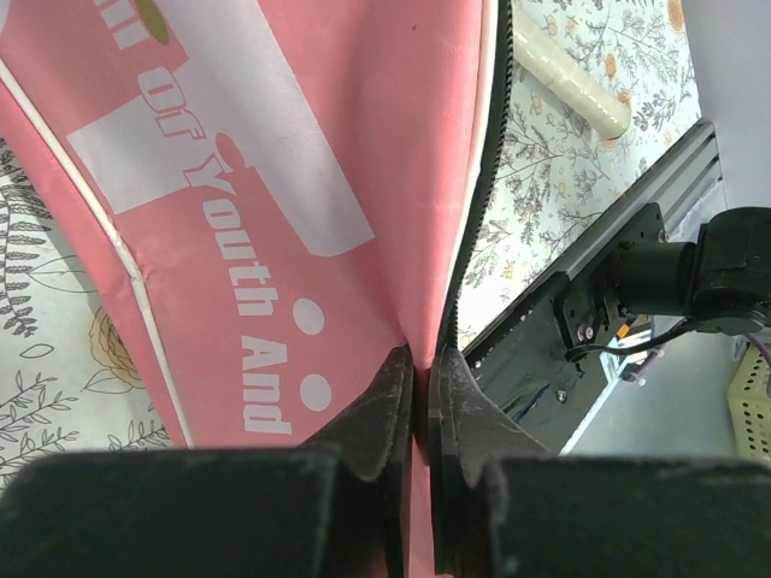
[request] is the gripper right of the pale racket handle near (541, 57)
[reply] nope
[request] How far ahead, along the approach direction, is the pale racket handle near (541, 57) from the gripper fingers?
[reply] 28 cm
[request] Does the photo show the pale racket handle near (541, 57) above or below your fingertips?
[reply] above
